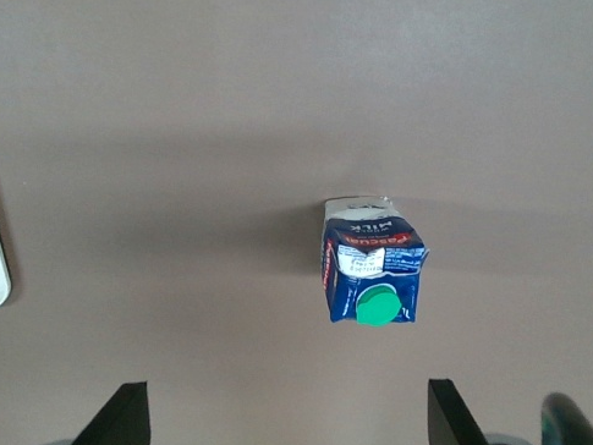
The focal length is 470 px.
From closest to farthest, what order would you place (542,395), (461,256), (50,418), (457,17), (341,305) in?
(341,305), (457,17), (461,256), (542,395), (50,418)

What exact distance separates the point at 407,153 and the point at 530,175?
0.459ft

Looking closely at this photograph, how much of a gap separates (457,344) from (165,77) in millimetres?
463

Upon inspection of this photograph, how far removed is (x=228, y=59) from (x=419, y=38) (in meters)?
0.202

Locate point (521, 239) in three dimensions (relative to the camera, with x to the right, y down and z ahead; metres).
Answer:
(0.261, 0.019, 0.536)

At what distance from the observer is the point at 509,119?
0.498m

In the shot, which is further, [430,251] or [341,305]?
[430,251]

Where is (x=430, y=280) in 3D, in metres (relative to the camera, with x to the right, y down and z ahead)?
(0.161, 0.069, 0.558)

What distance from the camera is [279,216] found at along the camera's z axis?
21.52 inches

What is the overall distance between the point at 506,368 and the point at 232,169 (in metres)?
0.420

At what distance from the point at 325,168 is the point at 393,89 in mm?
111

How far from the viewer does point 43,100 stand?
0.525 metres

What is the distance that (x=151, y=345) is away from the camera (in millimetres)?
606

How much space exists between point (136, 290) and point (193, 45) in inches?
11.60

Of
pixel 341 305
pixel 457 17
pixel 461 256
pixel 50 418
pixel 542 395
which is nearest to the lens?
pixel 341 305

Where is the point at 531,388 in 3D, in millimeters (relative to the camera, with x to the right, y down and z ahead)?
(301, 213, 592)

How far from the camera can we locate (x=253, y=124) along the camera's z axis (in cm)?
51.8

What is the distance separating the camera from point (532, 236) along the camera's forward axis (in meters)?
0.534

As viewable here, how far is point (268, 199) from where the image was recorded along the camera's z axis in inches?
21.32

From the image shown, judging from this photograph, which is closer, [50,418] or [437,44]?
[437,44]

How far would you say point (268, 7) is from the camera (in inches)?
18.97

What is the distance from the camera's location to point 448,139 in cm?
50.9

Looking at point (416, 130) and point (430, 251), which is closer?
point (416, 130)
